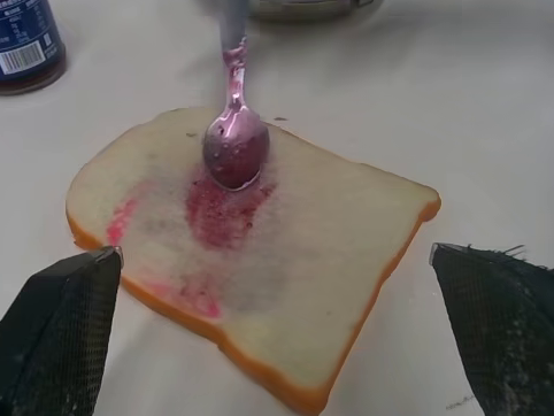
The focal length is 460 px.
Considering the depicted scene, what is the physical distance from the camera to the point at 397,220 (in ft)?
0.586

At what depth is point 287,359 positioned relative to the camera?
14.0 cm

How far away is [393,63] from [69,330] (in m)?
0.249

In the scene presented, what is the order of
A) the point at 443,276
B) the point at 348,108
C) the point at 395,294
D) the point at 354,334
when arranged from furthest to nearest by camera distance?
the point at 348,108, the point at 395,294, the point at 354,334, the point at 443,276

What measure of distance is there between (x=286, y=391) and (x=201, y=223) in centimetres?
6.9

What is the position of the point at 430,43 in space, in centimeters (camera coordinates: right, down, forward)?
(9.4, -10.1, 28.8)

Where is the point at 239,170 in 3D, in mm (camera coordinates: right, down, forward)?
(-15, -15, 181)

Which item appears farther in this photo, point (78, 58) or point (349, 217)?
point (78, 58)

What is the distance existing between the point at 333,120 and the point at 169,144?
0.086 meters

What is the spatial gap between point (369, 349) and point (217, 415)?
0.055m

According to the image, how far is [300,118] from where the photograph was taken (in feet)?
0.772

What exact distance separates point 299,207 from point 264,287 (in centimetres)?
3.9

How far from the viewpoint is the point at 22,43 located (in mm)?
224

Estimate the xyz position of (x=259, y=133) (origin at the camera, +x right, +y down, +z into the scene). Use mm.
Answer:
(-7, -29, 180)

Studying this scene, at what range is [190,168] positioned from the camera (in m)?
0.191

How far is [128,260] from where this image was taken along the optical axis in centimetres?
16.1

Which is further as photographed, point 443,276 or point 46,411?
point 443,276

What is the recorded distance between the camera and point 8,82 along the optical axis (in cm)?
23.4

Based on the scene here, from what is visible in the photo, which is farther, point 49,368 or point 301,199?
point 301,199

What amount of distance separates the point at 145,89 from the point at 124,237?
115mm

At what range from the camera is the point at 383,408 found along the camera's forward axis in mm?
142

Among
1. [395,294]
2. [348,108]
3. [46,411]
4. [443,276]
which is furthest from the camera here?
[348,108]

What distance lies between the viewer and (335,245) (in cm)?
17.0
